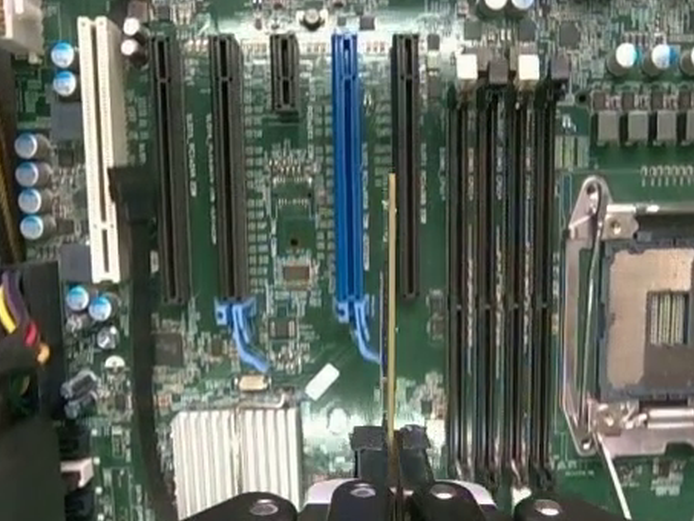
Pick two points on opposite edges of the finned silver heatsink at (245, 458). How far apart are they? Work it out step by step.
Physical size ≈ 4.5 cm
Opposite edges: (174, 464), (299, 455)
Size in pixels = √((299 − 174)² + (464 − 455)²) = 125 px
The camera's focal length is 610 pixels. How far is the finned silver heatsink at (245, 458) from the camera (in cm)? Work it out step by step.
Depth = focal length × physical size ÷ size in pixels = 610 × 4.5 ÷ 125 = 22.0 cm
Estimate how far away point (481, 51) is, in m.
0.203
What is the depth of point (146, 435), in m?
0.216
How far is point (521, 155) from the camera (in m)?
0.211
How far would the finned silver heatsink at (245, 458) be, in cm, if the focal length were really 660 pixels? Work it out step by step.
Depth = focal length × physical size ÷ size in pixels = 660 × 4.5 ÷ 125 = 23.8 cm
